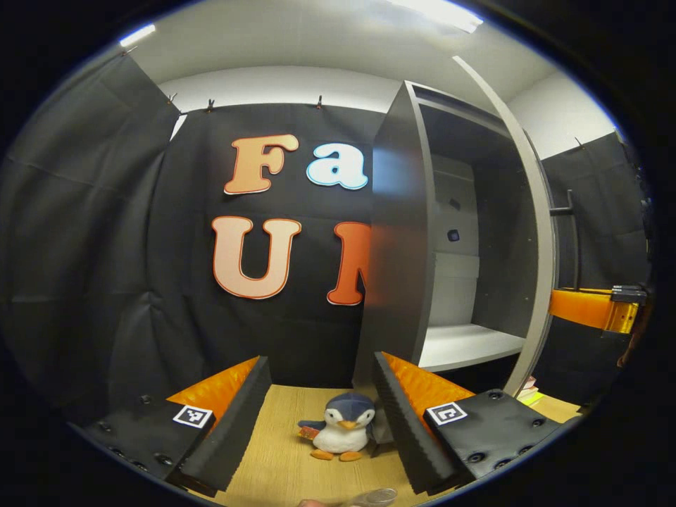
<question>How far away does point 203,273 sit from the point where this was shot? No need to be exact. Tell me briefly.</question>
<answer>The distance between the lens and point 203,273 is 0.69 m.</answer>
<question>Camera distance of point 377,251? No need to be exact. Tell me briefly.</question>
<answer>Point 377,251 appears at a camera distance of 0.56 m.</answer>
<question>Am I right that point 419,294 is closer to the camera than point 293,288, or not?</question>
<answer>Yes.</answer>
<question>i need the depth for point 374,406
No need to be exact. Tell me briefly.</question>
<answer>The image puts point 374,406 at a depth of 0.34 m.</answer>
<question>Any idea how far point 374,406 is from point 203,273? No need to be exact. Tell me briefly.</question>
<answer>The Euclidean distance from point 374,406 to point 203,273 measures 0.70 m.</answer>
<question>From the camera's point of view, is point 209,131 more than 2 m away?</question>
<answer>No.</answer>
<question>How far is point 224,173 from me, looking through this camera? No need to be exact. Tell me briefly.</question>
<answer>The depth at point 224,173 is 0.73 m.</answer>
